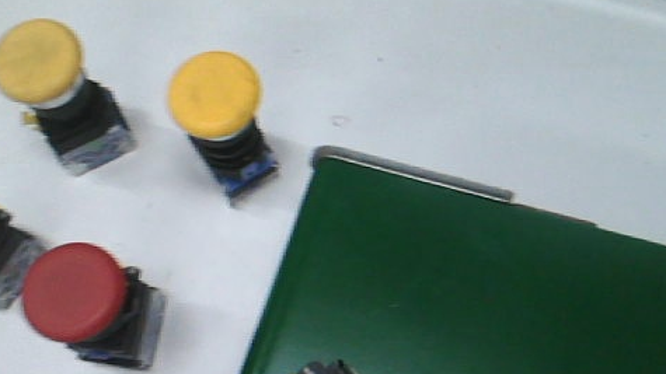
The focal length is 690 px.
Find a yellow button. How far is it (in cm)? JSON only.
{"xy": [216, 88], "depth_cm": 27.5}
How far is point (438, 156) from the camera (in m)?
0.34
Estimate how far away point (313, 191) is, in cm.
27.0
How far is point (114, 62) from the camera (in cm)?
36.6
